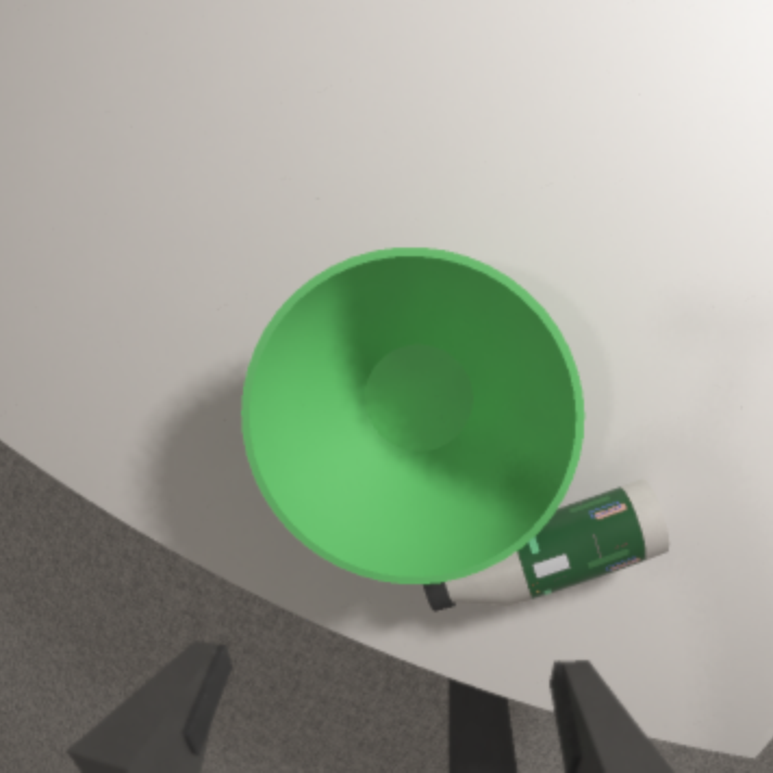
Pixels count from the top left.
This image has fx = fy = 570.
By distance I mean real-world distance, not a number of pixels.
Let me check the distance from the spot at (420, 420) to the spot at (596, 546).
5.0 inches

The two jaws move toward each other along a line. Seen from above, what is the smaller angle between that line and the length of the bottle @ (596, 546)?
20 degrees

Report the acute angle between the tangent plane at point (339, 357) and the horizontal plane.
56 degrees

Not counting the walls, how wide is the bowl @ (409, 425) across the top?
6.1 inches

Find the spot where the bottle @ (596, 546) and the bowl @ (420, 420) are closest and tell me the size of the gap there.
1.1 inches

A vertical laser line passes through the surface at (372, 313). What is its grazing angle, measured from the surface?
32 degrees

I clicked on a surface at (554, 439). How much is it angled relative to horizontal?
66 degrees

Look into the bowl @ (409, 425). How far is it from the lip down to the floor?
3.1 inches

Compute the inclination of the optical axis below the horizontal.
80 degrees

